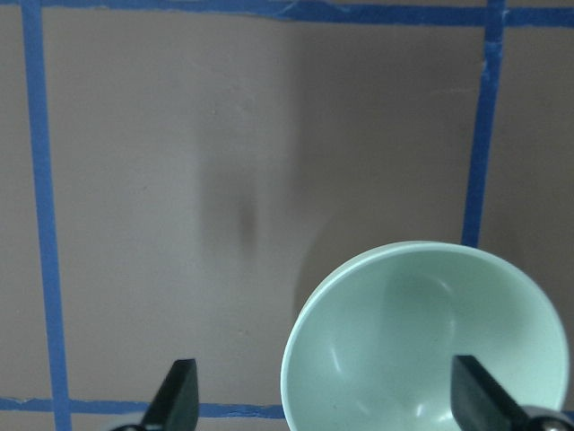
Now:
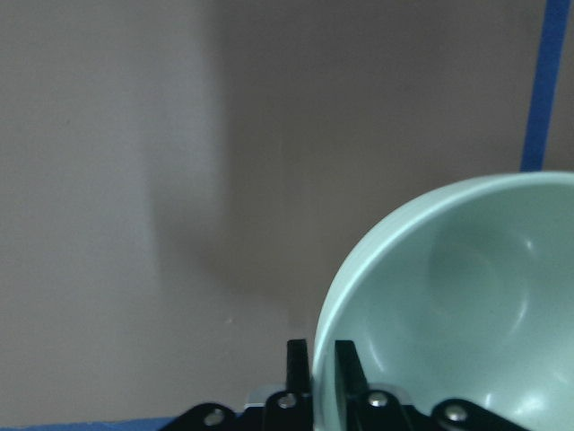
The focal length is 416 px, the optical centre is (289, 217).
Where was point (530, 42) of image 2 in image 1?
[465, 145]
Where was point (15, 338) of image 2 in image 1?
[92, 333]
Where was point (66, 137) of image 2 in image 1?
[141, 197]
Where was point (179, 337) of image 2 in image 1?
[205, 341]
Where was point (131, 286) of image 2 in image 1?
[174, 301]
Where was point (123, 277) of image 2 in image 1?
[169, 295]
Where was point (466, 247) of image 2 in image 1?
[416, 289]
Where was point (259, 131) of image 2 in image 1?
[270, 199]
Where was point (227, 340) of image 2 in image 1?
[239, 347]
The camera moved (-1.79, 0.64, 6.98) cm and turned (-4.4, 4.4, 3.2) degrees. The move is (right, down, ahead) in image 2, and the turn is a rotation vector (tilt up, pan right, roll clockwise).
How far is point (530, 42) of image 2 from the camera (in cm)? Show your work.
In image 1: (465, 145)
Lens distortion: small
Without the rotation = (465, 145) rotated by (4.4, -4.4, -3.2) degrees = (426, 105)
Parallax in x = 426 − 530 = -104 px
Pixels from centre = 426 − 289 = 137 px
Depth = (focal length × move right − pixels from centre × move ahead) ÷ parallax = (416 × (-1.79) − 137 × 6.98) ÷ (-104) = (-744.64 − 956.26) ÷ (-104) = -1700.9 ÷ (-104) = 16.4 cm
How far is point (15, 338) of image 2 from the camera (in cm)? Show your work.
In image 1: (92, 333)
Lens distortion: small
Without the rotation = (92, 333) rotated by (4.4, -4.4, -3.2) degrees = (62, 315)
Parallax in x = 62 − 15 = 47 px
Pixels from centre = 62 − 289 = -227 px
Depth = (focal length × move right − pixels from centre × move ahead) ÷ parallax = (416 × (-1.79) − (-227) × 6.98) ÷ 47 = (-744.64 − (-1584.46)) ÷ 47 = 839.82 ÷ 47 = 17.9 cm
